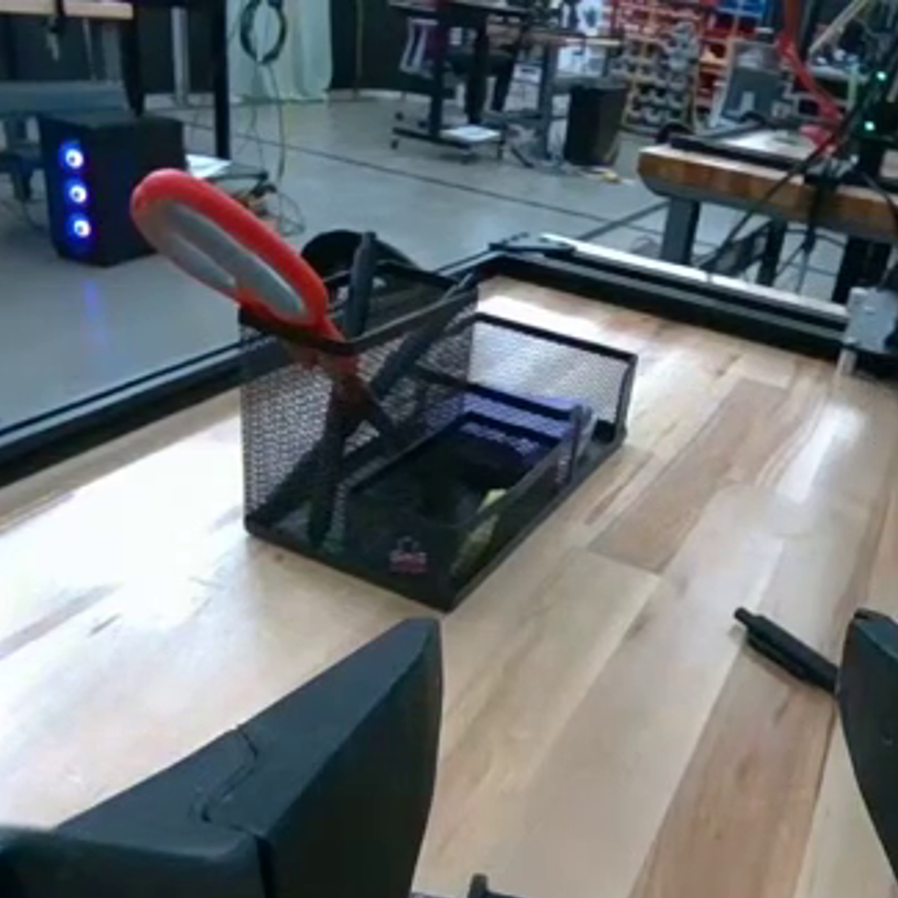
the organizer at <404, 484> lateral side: left
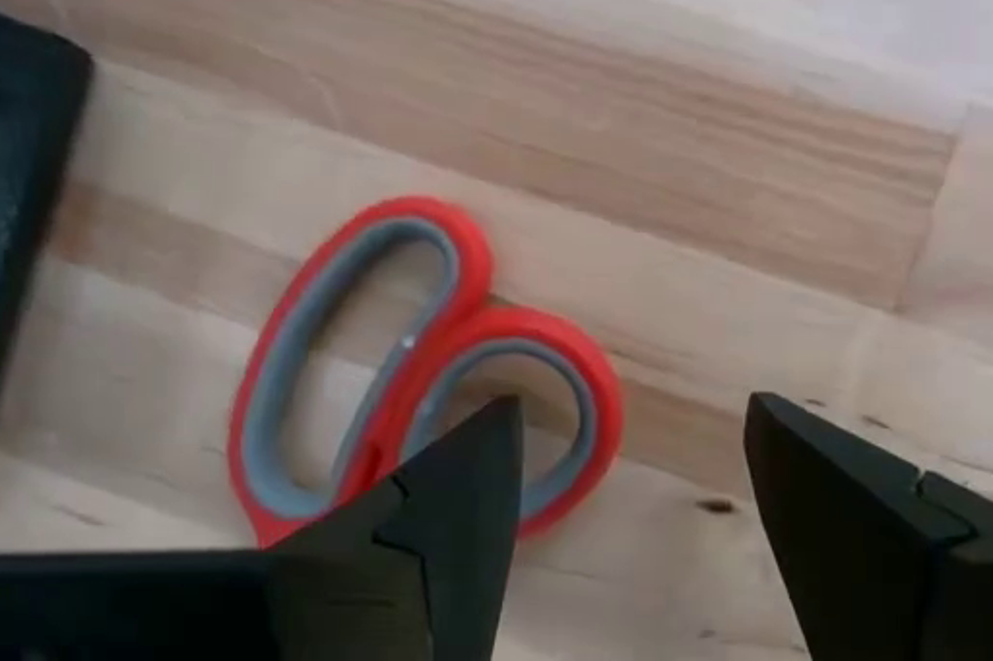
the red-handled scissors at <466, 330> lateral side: left
